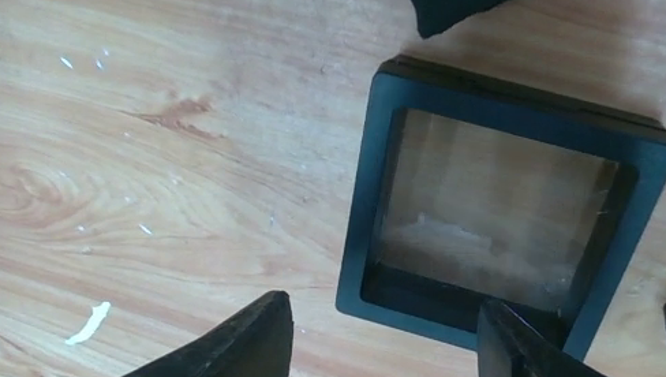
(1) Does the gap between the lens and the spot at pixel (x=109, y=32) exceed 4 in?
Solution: Yep
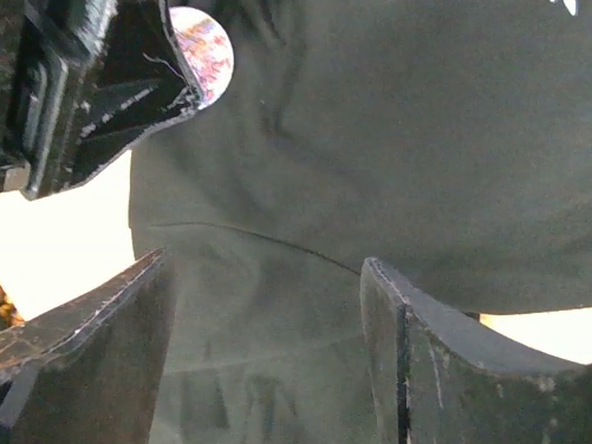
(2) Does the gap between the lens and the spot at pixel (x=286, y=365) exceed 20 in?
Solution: Nope
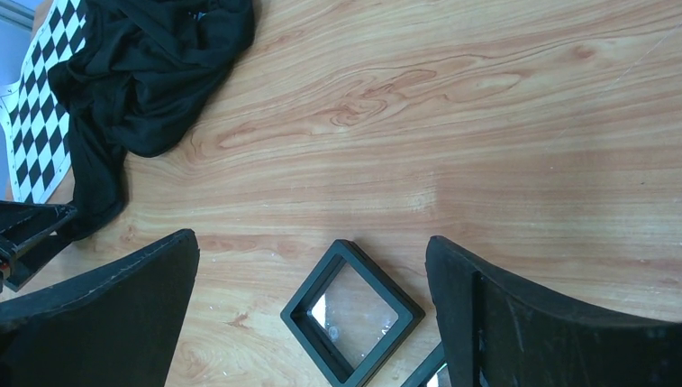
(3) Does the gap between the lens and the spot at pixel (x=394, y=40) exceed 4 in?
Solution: Yep
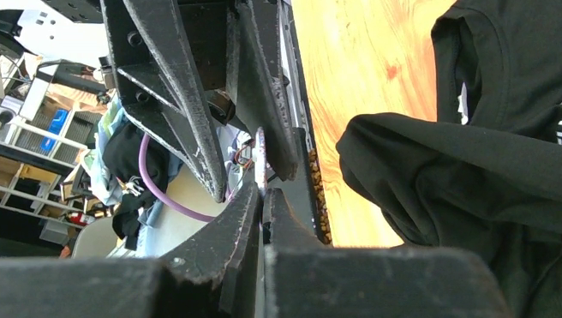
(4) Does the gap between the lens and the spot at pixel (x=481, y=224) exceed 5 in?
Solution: Yep
